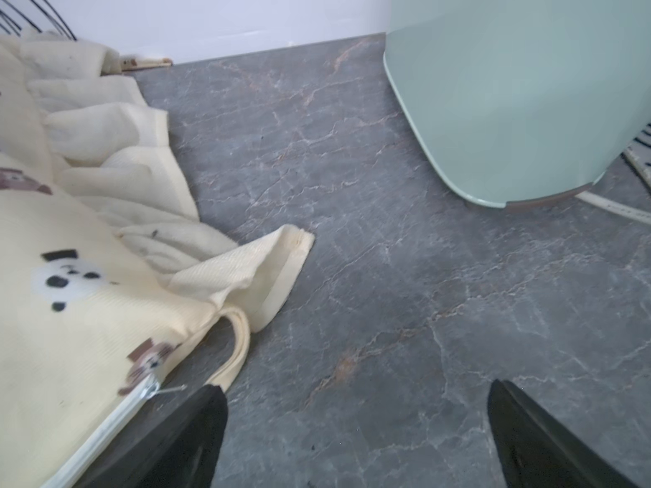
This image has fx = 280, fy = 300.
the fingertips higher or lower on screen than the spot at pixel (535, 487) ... higher
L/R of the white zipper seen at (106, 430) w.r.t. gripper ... left
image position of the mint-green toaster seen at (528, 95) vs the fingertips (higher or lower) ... higher
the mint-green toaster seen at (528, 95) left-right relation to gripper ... right
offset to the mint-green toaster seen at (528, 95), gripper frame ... right: 9 cm, up: 8 cm, forward: 10 cm
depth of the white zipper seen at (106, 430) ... 13 cm
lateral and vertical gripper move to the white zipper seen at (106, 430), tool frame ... left: 12 cm, down: 4 cm
